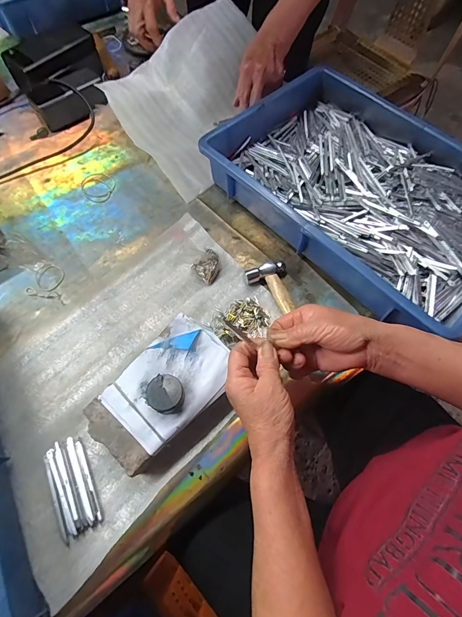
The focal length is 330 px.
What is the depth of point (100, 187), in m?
0.559
